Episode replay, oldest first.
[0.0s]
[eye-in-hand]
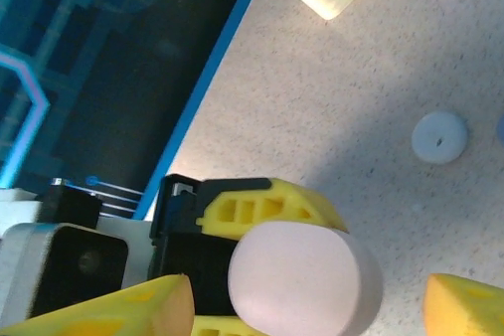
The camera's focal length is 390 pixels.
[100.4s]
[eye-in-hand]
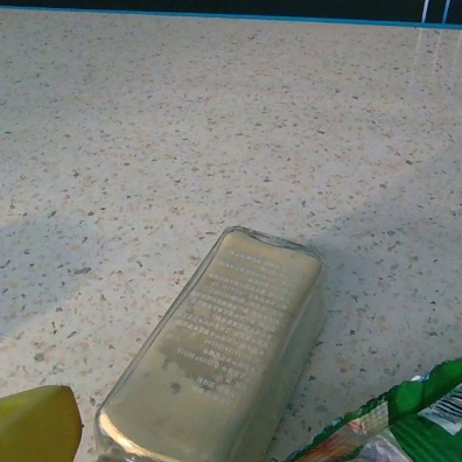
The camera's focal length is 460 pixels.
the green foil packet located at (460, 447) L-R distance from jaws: 38 millimeters right
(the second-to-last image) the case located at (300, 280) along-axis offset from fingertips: 30 millimeters
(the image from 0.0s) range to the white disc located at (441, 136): 342 millimeters
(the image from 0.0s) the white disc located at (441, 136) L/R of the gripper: right
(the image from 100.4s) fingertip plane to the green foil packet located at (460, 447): 10 millimeters
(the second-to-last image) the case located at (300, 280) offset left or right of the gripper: 2 millimeters left
